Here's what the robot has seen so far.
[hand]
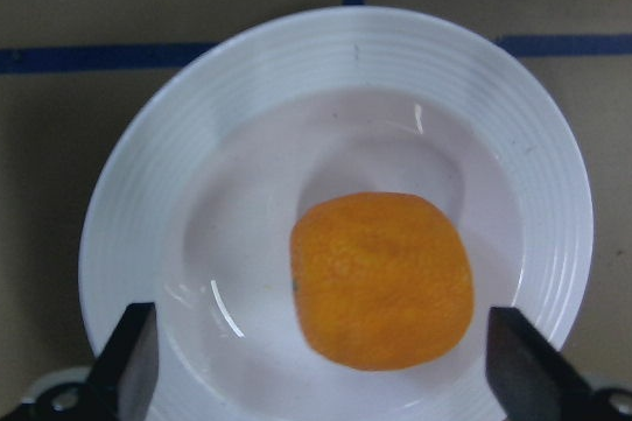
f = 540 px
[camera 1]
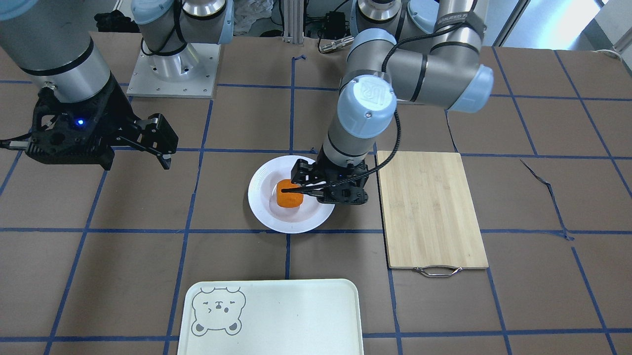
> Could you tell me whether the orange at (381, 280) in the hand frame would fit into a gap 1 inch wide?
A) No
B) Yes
A
